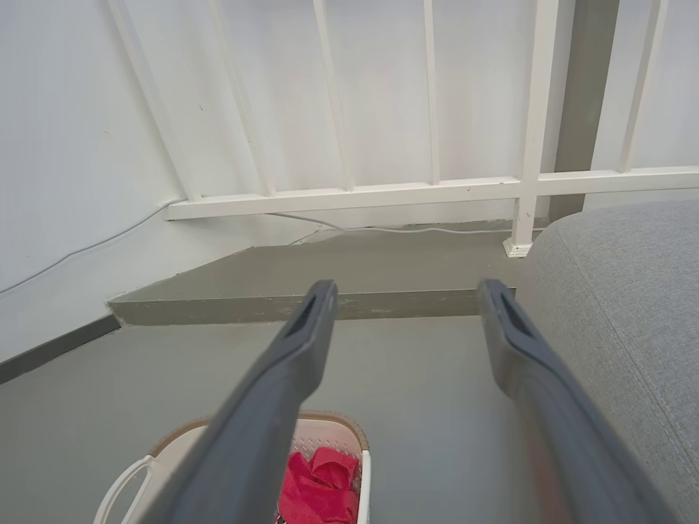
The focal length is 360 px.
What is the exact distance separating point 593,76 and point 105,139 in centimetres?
112.1

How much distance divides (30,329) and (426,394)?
0.91 meters

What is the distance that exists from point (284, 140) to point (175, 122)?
272 mm

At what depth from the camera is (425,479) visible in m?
0.51

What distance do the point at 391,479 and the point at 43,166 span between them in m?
0.90

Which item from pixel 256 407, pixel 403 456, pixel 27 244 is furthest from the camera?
pixel 27 244

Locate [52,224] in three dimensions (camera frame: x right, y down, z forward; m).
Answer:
(-0.638, -0.081, 0.833)

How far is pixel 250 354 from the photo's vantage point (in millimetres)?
809

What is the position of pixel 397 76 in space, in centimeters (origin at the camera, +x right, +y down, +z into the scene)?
(12.8, -48.5, 91.5)

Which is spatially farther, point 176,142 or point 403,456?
point 176,142

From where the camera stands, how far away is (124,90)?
812 millimetres

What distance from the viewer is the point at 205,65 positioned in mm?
870

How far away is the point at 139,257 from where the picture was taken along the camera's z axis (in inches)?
37.51

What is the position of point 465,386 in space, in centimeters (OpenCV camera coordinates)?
(21.3, 22.9, 63.0)

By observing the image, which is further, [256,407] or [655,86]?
[655,86]

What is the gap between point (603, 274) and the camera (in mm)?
332

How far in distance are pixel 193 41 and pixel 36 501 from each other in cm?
93.0

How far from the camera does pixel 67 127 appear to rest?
0.79 m

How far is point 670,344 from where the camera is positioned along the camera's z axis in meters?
0.24

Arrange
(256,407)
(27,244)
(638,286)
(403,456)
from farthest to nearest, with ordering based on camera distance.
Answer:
(27,244), (403,456), (638,286), (256,407)

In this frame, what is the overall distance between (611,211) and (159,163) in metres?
0.93

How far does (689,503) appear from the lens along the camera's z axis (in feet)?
0.58

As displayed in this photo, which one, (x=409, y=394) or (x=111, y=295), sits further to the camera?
(x=111, y=295)
